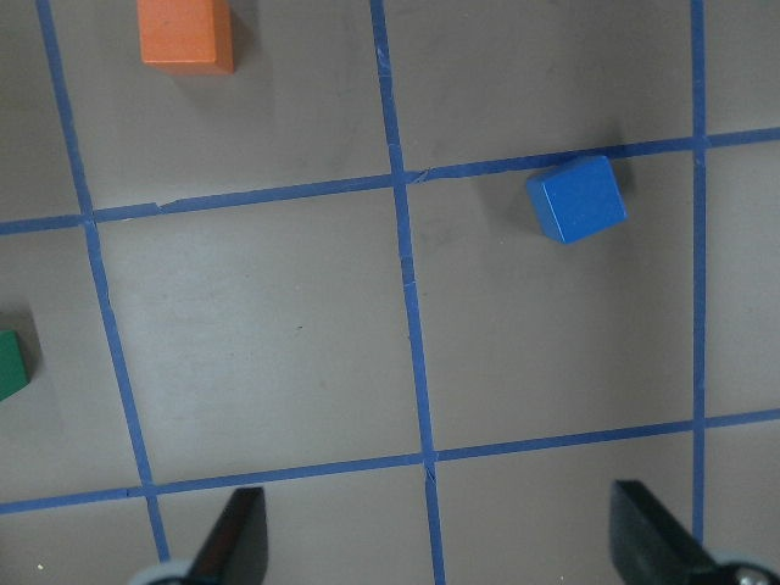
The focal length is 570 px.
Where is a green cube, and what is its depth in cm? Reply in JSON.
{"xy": [15, 380], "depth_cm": 45.2}
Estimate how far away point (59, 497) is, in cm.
49.3
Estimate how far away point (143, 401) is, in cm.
47.6
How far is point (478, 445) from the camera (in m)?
0.49
